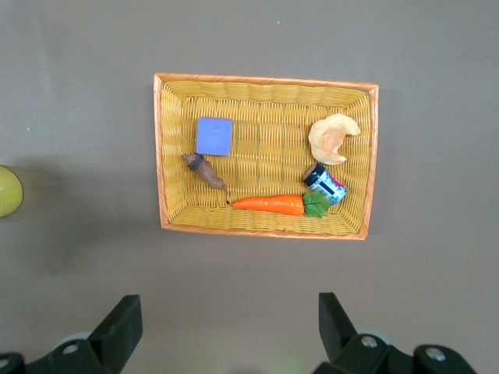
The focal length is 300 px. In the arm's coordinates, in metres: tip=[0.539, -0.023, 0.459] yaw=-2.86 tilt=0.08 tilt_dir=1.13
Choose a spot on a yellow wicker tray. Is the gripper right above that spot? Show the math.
Yellow wicker tray: at (168, 156)
Going straight down, the gripper lands at: (254, 179)
Error right in the image ~ -0.159 m
Error up in the image ~ 0.051 m
Image right, in the arm's axes = (cos(yaw), sin(yaw)) = (cos(-2.86), sin(-2.86)) = (-0.961, -0.278)
Image up, in the arm's axes = (-sin(yaw), cos(yaw)) = (0.278, -0.961)
Move = error right * image right + error up * image up = -0.159 * (-0.961, -0.278) + 0.051 * (0.278, -0.961) = (0.167, -0.005) m
Target = tip + move = (0.539, -0.023) + (0.167, -0.005) = (0.706, -0.028) m
Distance to move = sqrt(0.167**2 + (-0.005)**2) = 0.167 m
Lined up (within 0.02 m)? 0.167 >= 0.02, so no
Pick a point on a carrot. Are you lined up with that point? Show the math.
Carrot: at (269, 204)
Going straight down, the gripper lands at: (254, 179)
Error right in the image ~ 0.029 m
Error up in the image ~ -0.047 m
Image right, in the arm's axes = (cos(yaw), sin(yaw)) = (cos(-2.86), sin(-2.86)) = (-0.961, -0.278)
Image up, in the arm's axes = (-sin(yaw), cos(yaw)) = (0.278, -0.961)
Move = error right * image right + error up * image up = 0.029 * (-0.961, -0.278) + (-0.047) * (0.278, -0.961) = (-0.041, 0.037) m
Target = tip + move = (0.539, -0.023) + (-0.041, 0.037) = (0.498, 0.014) m
Distance to move = sqrt((-0.041)**2 + 0.037**2) = 0.055 m
Lined up (within 0.02 m)? 0.055 >= 0.02, so no
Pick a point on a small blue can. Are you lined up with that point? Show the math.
Small blue can: at (325, 185)
Going straight down, the gripper lands at: (254, 179)
Error right in the image ~ 0.134 m
Error up in the image ~ -0.004 m
Image right, in the arm's axes = (cos(yaw), sin(yaw)) = (cos(-2.86), sin(-2.86)) = (-0.961, -0.278)
Image up, in the arm's axes = (-sin(yaw), cos(yaw)) = (0.278, -0.961)
Move = error right * image right + error up * image up = 0.134 * (-0.961, -0.278) + (-0.004) * (0.278, -0.961) = (-0.130, -0.033) m
Target = tip + move = (0.539, -0.023) + (-0.130, -0.033) = (0.409, -0.056) m
Distance to move = sqrt((-0.130)**2 + (-0.033)**2) = 0.134 m
Lined up (within 0.02 m)? 0.134 >= 0.02, so no
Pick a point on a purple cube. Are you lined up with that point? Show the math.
Purple cube: at (214, 136)
Going straight down, the gripper lands at: (254, 179)
Error right in the image ~ -0.069 m
Error up in the image ~ 0.086 m
Image right, in the arm's axes = (cos(yaw), sin(yaw)) = (cos(-2.86), sin(-2.86)) = (-0.961, -0.278)
Image up, in the arm's axes = (-sin(yaw), cos(yaw)) = (0.278, -0.961)
Move = error right * image right + error up * image up = -0.069 * (-0.961, -0.278) + 0.086 * (0.278, -0.961) = (0.090, -0.063) m
Target = tip + move = (0.539, -0.023) + (0.090, -0.063) = (0.629, -0.086) m
Distance to move = sqrt(0.090**2 + (-0.063)**2) = 0.110 m
Lined up (within 0.02 m)? 0.110 >= 0.02, so no
